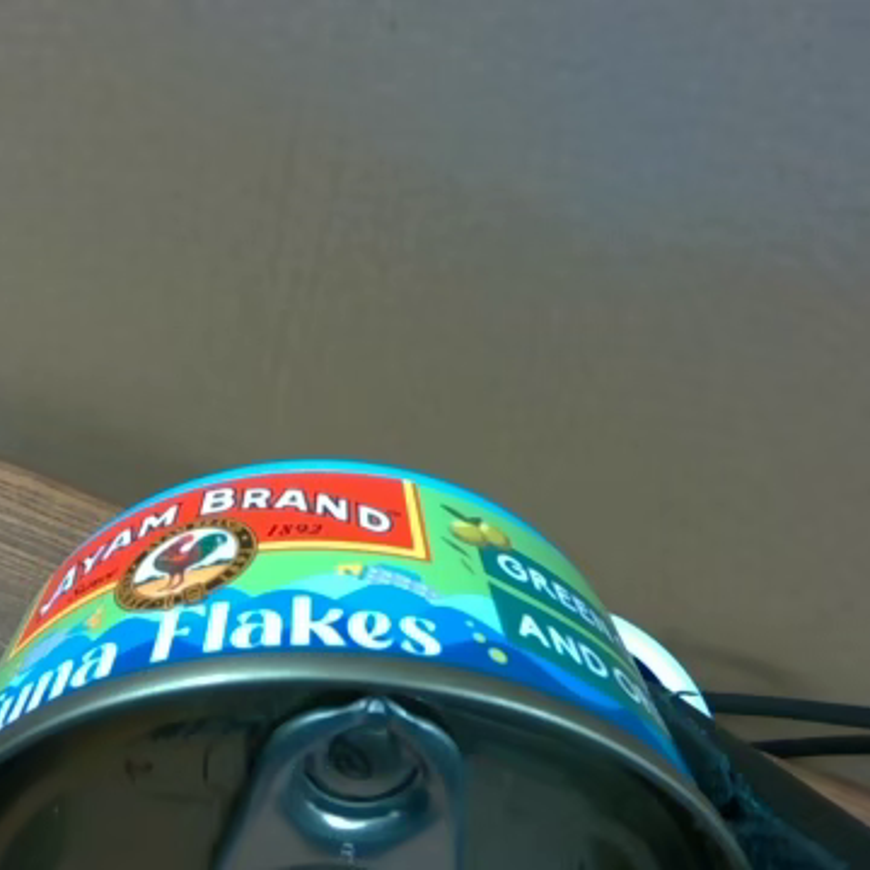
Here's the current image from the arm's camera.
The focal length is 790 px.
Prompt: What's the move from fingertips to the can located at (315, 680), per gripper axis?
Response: Left: 0.0in, up: 1.2in, back: 1.0in

